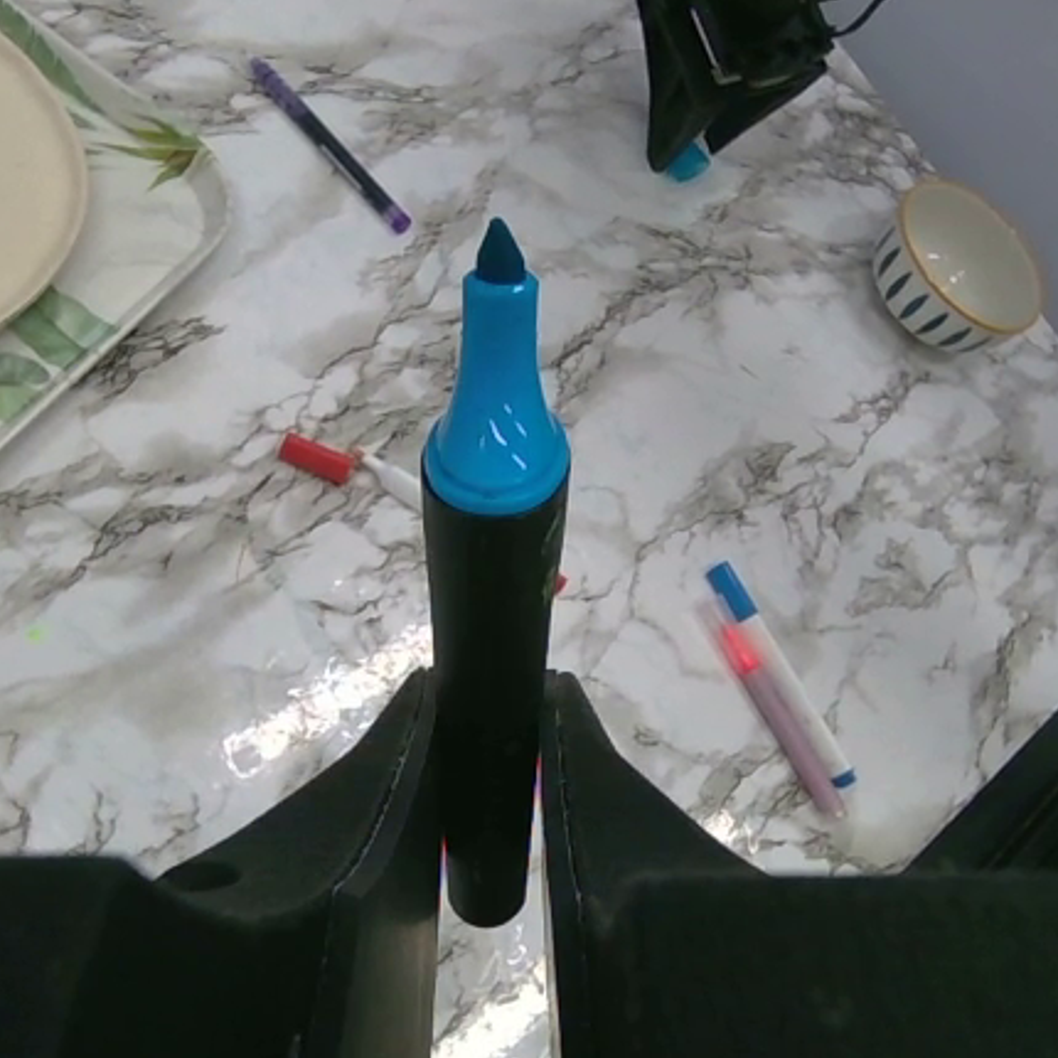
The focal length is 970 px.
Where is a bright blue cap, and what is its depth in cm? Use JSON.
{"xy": [495, 461], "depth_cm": 10.2}
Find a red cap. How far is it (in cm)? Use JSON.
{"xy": [311, 456], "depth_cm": 41.1}
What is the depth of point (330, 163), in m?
0.485
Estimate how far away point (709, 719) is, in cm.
45.0
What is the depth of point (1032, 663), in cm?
55.2
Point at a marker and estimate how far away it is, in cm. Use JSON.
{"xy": [724, 584], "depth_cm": 47.4}
